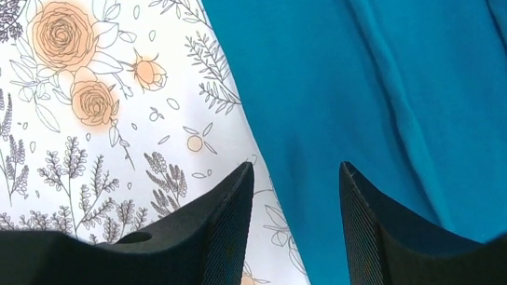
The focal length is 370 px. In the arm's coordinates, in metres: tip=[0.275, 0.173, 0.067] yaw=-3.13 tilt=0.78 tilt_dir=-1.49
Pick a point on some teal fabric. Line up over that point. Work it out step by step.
Teal fabric: pixel (406, 37)
Where the gripper would land: (303, 150)
Error right in the picture ≈ 0.053 m
Error up in the picture ≈ 0.060 m
Picture right, in the arm's axes = (cos(yaw), sin(yaw)) = (cos(-3.13), sin(-3.13)) = (-1.000, -0.012)
Picture up, in the arm's axes = (-sin(yaw), cos(yaw)) = (0.012, -1.000)
Move = error right · picture right + error up · picture up = 0.053 · (-1.000, -0.012) + 0.060 · (0.012, -1.000) = (-0.052, -0.061) m
Target = tip + move = (0.275, 0.173) + (-0.052, -0.061) = (0.223, 0.112) m
Length of the move = √((-0.052)² + (-0.061)²) = 0.080 m
Lined up before moving (within 0.02 m)? 0.080 ≥ 0.02, so no
